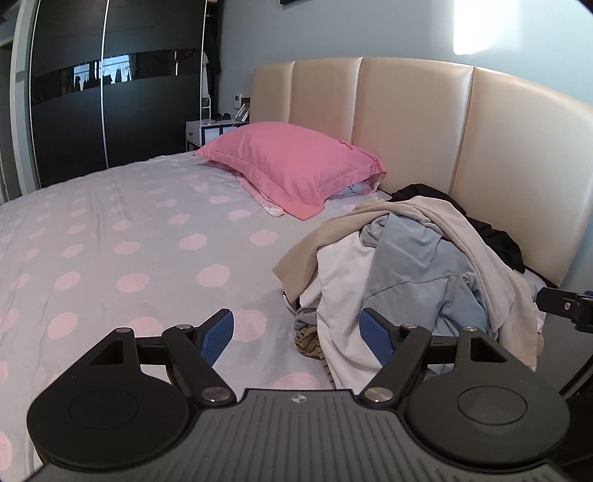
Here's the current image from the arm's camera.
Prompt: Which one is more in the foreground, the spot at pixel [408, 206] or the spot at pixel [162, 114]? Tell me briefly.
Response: Closer: the spot at pixel [408, 206]

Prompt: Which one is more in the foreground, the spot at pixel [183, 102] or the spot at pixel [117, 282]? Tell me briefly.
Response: Closer: the spot at pixel [117, 282]

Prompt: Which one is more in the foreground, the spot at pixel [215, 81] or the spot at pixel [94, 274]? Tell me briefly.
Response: Closer: the spot at pixel [94, 274]

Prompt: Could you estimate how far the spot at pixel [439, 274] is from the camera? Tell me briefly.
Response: I'd say 336 mm.

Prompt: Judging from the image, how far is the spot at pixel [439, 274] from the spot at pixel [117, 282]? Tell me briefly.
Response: Close to 590 mm.

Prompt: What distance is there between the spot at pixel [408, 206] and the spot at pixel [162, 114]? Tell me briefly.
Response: About 2445 mm, straight-line.

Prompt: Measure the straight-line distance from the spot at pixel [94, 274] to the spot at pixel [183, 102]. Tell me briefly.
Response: Approximately 2207 mm.

